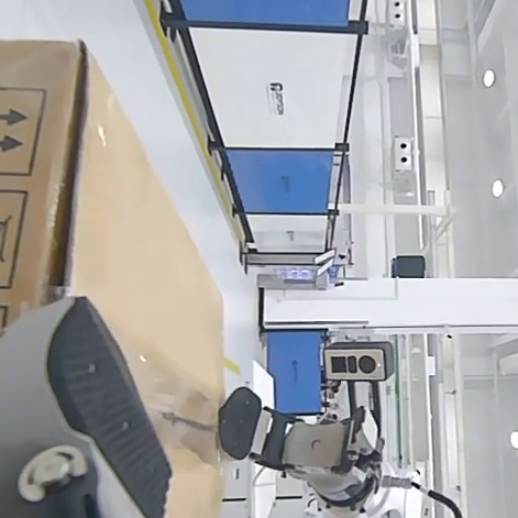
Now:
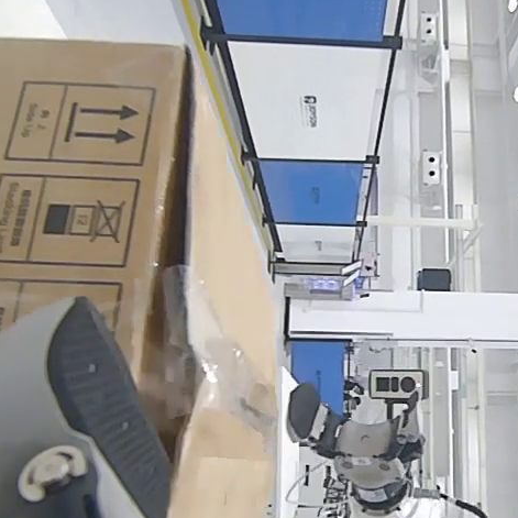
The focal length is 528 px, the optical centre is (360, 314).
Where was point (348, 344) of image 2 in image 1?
[324, 334]
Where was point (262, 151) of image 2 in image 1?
[229, 140]
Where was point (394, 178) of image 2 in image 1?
[365, 165]
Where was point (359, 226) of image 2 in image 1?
[331, 214]
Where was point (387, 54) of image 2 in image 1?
[353, 39]
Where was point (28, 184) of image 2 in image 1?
out of view
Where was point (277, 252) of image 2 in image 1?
[249, 243]
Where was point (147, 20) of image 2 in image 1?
[103, 9]
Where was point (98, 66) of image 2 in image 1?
out of view
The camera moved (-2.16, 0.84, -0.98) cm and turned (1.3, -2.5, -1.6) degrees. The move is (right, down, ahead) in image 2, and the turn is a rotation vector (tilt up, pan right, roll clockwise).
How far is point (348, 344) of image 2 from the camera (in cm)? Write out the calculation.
Match in image 1: (324, 334)
Lens distortion: small
Without the rotation = (324, 334) rotated by (-1.3, 2.5, 1.6) degrees = (346, 345)
Parallax in x = 346 − 348 = -2 px, too small to triangulate
Depth ≈ 702.2 cm
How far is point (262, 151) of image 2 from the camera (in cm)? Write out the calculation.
Match in image 1: (229, 140)
Lens distortion: small
Without the rotation = (229, 140) rotated by (-1.3, 2.5, 1.6) degrees = (259, 152)
Parallax in x = 259 − 262 = -3 px, too small to triangulate
Depth ≈ 416.0 cm
